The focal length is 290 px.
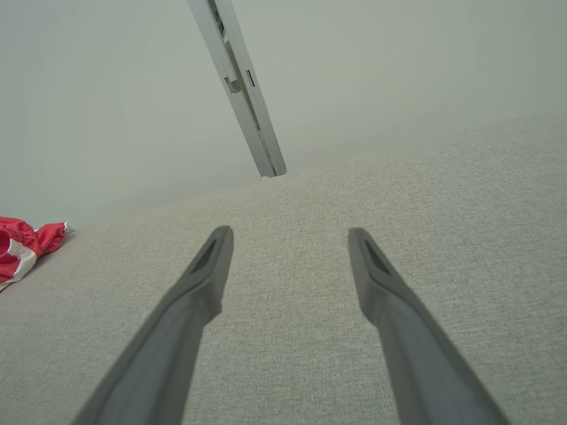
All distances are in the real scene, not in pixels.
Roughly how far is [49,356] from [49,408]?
63 millimetres

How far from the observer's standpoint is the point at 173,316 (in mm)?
71

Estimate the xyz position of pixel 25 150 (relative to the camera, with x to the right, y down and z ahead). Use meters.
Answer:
(-0.727, -0.176, 0.795)

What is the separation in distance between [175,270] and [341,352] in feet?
0.677

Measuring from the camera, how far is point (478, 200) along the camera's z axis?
0.899 ft

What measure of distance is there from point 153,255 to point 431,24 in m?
0.672

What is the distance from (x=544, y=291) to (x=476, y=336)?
2.25 inches

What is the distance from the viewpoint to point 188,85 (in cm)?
67.9

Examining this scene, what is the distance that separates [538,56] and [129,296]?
0.867 metres

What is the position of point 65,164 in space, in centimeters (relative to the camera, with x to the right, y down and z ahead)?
(-61.7, -13.5, 81.1)

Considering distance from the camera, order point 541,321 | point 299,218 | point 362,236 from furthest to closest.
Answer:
point 299,218 > point 541,321 > point 362,236

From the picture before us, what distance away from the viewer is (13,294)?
41.7 centimetres

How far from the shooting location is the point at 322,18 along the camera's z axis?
590 millimetres

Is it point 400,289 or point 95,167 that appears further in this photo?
point 95,167

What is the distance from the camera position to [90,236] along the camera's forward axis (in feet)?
1.650

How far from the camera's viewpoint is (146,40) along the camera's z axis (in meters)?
0.633

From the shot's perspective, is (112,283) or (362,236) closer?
(362,236)

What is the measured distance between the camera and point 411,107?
0.669 m

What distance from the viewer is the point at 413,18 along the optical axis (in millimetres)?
580

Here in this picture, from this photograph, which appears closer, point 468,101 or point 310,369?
point 310,369

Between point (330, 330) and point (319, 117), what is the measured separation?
0.580m

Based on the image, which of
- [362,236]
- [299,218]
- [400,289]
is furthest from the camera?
[299,218]

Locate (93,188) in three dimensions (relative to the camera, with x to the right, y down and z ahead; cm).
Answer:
(-55.9, -7.1, 84.8)
